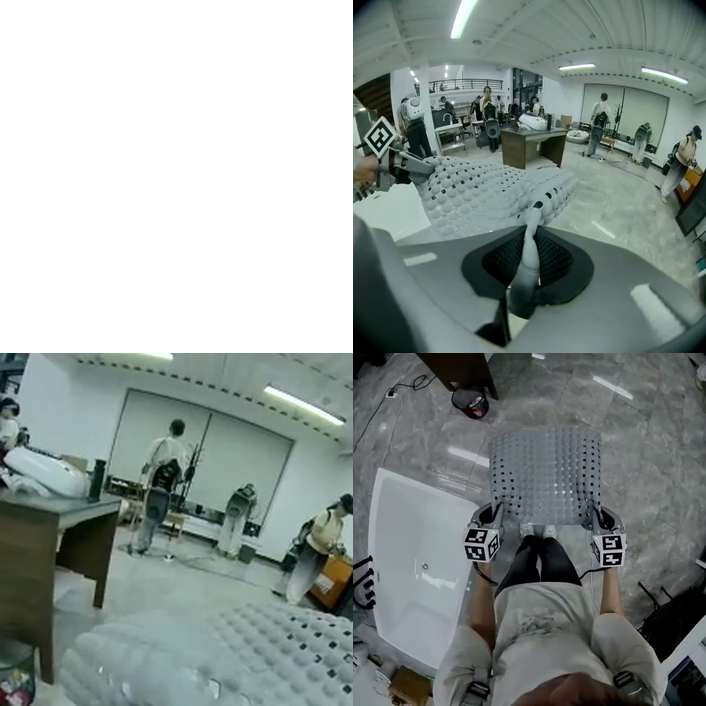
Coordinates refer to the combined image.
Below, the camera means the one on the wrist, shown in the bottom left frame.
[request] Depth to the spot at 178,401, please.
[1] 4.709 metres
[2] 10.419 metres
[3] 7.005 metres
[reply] [1]
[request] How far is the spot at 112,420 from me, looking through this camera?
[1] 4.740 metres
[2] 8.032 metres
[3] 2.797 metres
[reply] [1]
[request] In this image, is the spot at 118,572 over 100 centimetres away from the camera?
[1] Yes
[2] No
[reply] [1]
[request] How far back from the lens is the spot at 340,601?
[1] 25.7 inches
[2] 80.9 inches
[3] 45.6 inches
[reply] [2]
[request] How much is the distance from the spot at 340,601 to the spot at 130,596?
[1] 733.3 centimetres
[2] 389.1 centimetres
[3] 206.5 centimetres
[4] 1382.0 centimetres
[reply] [3]
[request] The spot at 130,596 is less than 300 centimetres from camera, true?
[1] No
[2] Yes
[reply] [2]
